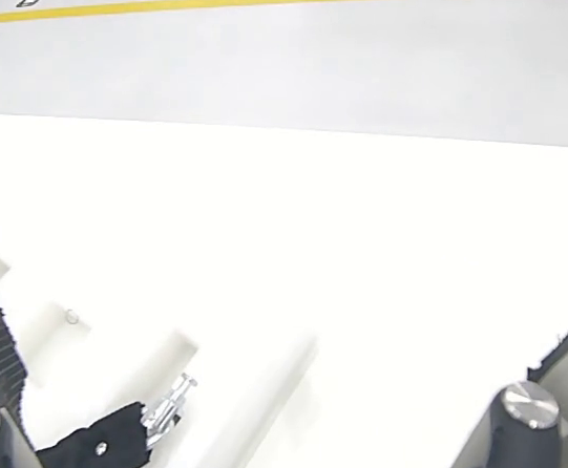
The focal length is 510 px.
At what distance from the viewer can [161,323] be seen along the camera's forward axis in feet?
1.026

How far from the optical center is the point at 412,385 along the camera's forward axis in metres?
0.291

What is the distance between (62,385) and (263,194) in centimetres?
20.6

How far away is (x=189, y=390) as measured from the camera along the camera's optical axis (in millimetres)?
280

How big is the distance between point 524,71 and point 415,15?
0.464 metres

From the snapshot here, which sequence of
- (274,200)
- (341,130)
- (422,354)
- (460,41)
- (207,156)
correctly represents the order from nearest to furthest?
1. (422,354)
2. (274,200)
3. (207,156)
4. (341,130)
5. (460,41)

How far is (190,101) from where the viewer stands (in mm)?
1598

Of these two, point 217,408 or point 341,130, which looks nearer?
point 217,408

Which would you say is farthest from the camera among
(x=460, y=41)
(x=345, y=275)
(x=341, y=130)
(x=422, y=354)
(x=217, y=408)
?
(x=460, y=41)

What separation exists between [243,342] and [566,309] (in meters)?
0.199

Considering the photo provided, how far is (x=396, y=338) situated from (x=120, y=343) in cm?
17.2

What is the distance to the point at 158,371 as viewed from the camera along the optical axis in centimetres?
29.2

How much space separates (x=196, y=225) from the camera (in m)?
0.403

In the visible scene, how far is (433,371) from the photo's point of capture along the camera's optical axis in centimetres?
29.4

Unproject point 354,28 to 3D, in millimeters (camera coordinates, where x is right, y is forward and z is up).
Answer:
(227, 1711, 693)

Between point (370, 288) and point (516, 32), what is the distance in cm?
153.3

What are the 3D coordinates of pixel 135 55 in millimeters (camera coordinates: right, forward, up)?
(-553, 1837, 657)

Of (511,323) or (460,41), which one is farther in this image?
(460,41)

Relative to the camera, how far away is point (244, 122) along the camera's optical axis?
4.863ft

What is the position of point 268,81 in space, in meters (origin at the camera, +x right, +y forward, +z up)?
(-0.060, 1.593, 0.481)

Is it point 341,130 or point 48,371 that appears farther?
point 341,130

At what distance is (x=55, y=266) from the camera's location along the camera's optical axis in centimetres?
35.6

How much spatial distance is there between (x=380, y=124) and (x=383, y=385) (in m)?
1.168
